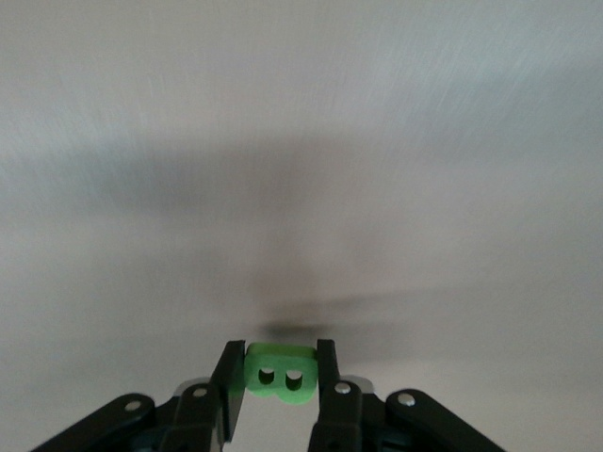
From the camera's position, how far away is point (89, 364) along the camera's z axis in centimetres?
18.0

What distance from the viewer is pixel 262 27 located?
14.1 centimetres

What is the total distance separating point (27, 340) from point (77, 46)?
0.140m

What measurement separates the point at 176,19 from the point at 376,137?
9.1 centimetres

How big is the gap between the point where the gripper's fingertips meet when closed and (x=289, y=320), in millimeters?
18

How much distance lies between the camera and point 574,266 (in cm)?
15.8

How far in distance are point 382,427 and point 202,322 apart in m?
0.099

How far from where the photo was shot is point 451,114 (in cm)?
14.5

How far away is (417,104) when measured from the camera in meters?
0.145

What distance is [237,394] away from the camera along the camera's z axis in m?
0.141

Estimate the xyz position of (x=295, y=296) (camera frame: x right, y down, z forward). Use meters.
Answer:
(-0.004, 0.031, 0.167)

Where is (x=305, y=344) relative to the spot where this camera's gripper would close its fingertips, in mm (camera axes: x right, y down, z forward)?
(12, -4, 9)

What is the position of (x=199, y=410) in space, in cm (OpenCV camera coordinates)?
(-3.1, 5.4, 10.6)

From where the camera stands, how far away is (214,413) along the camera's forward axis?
105 mm

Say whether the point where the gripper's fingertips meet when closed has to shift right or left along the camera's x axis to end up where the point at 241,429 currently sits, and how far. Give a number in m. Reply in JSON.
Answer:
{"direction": "left", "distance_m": 0.021}

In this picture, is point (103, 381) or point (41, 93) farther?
point (103, 381)

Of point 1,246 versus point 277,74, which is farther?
point 1,246

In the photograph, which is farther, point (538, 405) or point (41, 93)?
point (538, 405)

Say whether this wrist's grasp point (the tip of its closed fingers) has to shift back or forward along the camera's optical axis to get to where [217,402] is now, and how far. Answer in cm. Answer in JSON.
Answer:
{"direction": "back", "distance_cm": 5.2}

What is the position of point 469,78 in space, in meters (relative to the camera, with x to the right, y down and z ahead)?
(0.065, -0.058, 0.142)

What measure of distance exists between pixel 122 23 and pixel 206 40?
0.034m

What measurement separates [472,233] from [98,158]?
164mm

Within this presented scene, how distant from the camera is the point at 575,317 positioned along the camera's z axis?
16.3cm

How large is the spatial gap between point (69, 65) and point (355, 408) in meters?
0.167

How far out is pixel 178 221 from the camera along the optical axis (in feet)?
0.527
